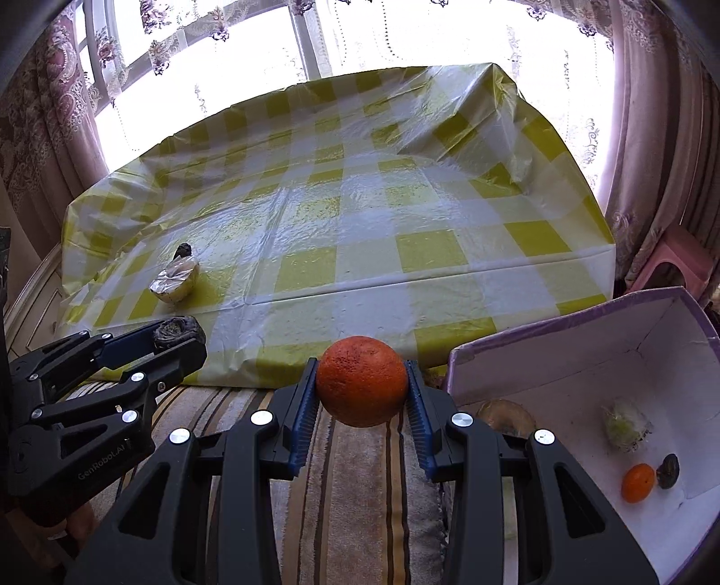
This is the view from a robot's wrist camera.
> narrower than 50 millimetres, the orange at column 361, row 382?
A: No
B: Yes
B
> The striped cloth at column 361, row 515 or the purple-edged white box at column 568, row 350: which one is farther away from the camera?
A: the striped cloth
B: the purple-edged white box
B
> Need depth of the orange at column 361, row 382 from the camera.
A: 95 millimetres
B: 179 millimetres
A
